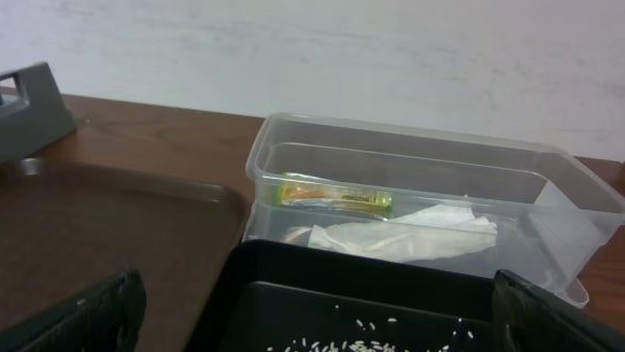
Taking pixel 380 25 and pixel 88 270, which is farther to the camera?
pixel 380 25

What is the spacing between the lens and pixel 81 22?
1.815 ft

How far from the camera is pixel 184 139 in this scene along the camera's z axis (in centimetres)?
52.5

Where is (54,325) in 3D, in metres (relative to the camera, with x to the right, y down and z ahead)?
(-0.050, 0.029, 0.068)

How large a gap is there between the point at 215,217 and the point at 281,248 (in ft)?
0.38

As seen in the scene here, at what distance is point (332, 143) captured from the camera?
15.14 inches

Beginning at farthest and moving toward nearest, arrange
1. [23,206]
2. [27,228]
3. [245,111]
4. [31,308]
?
[245,111]
[23,206]
[27,228]
[31,308]

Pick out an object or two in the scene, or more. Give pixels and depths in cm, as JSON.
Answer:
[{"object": "tub", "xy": [423, 156], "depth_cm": 39.0}]

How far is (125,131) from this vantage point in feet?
1.72

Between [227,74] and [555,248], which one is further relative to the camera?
[227,74]

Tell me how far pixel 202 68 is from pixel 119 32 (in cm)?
14.0

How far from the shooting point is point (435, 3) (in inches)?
20.30

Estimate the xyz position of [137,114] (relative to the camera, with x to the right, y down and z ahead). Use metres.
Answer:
(-0.293, -0.103, 0.580)

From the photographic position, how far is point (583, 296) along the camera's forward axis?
0.32 metres

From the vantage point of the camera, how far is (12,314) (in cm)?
25.6

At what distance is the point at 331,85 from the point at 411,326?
1.351ft

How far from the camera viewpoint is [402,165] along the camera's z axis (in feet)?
1.29

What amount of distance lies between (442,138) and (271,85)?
32.0 centimetres
